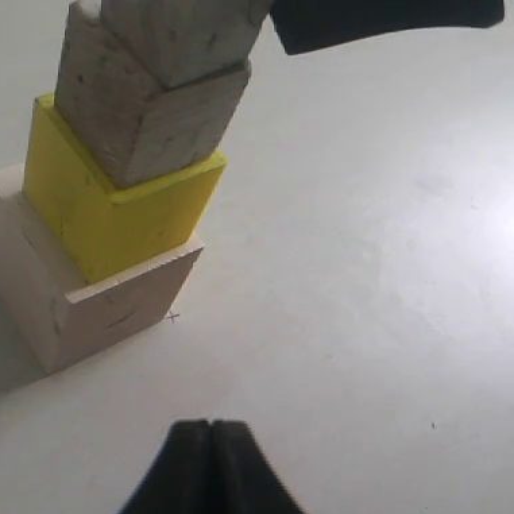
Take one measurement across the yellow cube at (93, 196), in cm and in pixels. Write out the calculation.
Physical span: about 7.9 cm
Edge pixels: (26, 173), (192, 230)
Span in the image = sqrt((192 - 26)^2 + (230 - 173)^2) = 176 px
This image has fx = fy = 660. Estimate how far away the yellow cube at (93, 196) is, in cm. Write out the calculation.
Depth = focal length * physical span / span in the image = 660 * 7.9 / 176 = 29.6 cm
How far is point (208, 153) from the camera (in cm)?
27.7
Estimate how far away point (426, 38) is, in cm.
66.3
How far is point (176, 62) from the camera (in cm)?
21.1
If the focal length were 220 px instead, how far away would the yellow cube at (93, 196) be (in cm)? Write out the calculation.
Depth = focal length * physical span / span in the image = 220 * 7.9 / 176 = 9.9 cm
